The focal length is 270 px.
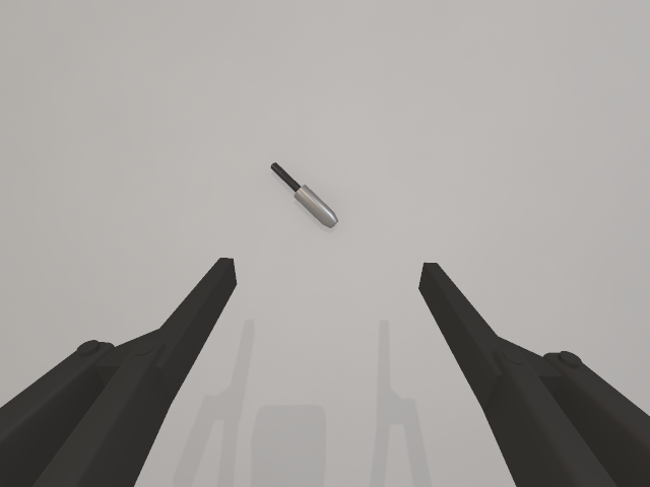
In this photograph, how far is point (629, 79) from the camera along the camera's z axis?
0.202 meters

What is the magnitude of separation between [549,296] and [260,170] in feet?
0.802

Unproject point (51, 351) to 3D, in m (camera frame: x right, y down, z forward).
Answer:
(-0.232, 0.092, 0.229)

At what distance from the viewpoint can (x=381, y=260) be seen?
0.696ft

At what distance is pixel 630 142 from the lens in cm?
20.2

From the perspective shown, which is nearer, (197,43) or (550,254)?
(550,254)

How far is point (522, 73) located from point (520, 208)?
0.342 ft

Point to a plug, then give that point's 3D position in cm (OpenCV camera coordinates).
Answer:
[308,199], at (-1.3, -3.3, 20.3)

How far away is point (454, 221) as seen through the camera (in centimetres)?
20.9

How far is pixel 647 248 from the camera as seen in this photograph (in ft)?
0.656

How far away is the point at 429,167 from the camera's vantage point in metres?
0.211

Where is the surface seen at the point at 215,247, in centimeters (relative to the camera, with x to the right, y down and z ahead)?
(-8.9, 0.3, 22.1)

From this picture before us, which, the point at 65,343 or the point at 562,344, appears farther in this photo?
the point at 65,343

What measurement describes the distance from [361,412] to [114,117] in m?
0.317

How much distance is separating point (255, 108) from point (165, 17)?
0.111 m

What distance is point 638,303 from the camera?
0.200 m

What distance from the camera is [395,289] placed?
0.211m
